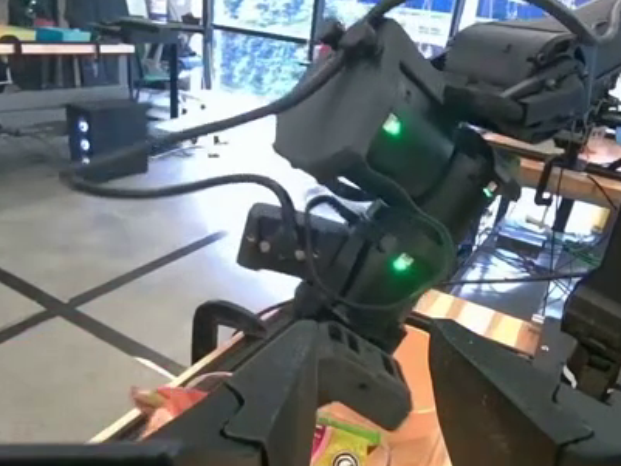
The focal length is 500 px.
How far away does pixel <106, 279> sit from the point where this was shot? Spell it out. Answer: Two hundred thirty-four centimetres.
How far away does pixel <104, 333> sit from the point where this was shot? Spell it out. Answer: One hundred ninety-seven centimetres.
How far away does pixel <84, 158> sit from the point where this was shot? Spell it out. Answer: Three hundred forty-two centimetres.
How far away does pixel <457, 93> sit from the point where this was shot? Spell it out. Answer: Twenty-five centimetres.
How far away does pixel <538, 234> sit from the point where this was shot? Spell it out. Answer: Two hundred sixty-seven centimetres.
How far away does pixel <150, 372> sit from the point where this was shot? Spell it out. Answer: One hundred eighty centimetres.
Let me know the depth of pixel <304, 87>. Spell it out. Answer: Twenty-four centimetres.
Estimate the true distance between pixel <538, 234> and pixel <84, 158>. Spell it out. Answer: Two hundred eighty-eight centimetres.
